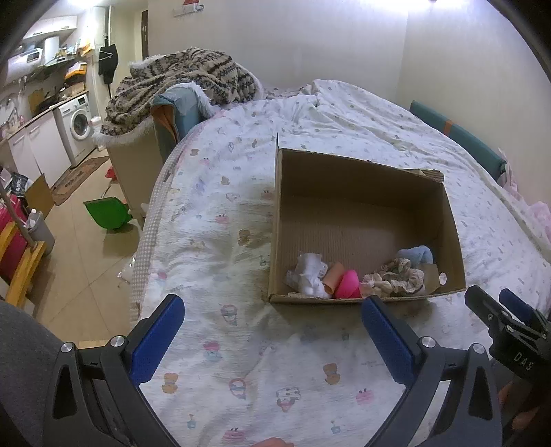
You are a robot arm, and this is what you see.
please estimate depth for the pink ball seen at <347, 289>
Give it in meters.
0.252

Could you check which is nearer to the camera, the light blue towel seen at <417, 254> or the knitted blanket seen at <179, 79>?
light blue towel

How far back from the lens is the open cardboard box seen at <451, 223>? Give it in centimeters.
24.3

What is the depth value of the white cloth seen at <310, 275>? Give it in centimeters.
25.7

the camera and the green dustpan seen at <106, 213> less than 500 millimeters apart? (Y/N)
N.

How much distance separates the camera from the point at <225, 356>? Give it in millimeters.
217

